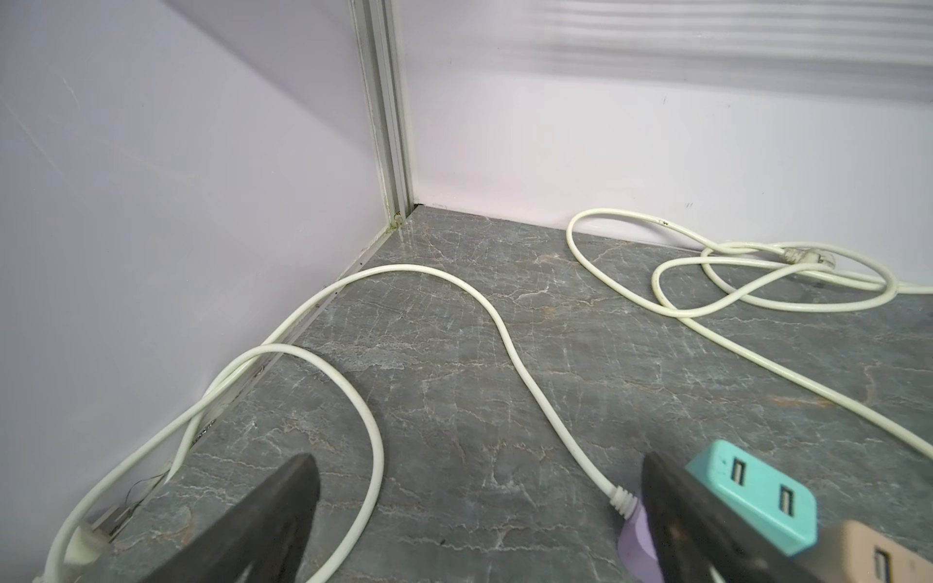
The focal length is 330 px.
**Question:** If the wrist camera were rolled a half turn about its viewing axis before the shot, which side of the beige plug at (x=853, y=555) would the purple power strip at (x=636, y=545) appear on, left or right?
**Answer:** Right

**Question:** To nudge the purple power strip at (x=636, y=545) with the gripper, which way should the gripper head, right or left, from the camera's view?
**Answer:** Right

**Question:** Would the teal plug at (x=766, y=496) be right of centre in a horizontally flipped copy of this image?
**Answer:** No

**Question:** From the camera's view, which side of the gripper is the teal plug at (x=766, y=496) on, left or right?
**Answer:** Right

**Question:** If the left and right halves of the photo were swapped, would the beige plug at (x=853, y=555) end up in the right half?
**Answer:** No

